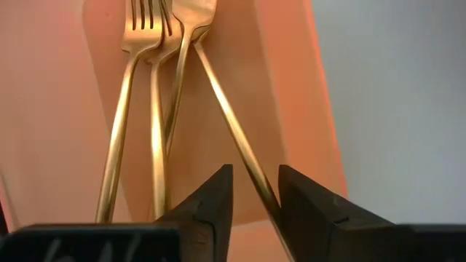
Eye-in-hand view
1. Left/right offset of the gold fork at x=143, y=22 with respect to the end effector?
left 6.2 cm
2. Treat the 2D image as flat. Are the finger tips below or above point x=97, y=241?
above
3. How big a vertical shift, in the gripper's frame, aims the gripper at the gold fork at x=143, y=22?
up 6.9 cm
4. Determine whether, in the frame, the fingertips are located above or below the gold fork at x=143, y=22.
below
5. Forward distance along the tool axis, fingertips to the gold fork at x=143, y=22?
5.0 cm
